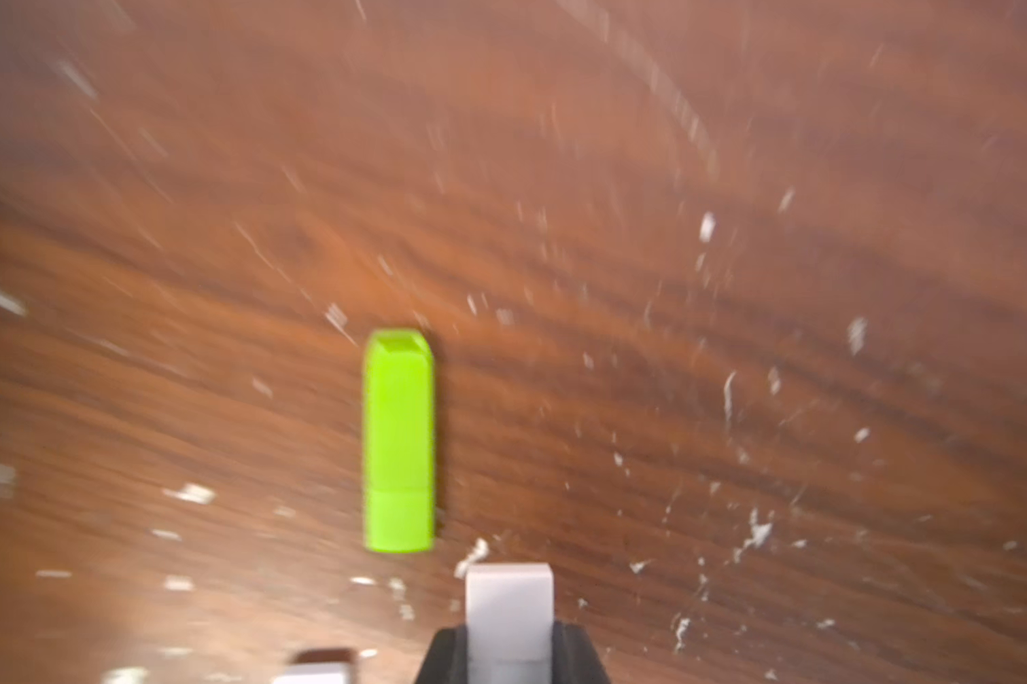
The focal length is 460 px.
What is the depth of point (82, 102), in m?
0.150
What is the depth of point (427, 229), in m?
0.151
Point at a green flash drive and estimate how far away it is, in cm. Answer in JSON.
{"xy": [397, 442], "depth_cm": 13.5}
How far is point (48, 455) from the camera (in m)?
0.139
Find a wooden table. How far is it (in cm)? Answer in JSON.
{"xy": [735, 198], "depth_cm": 15.8}
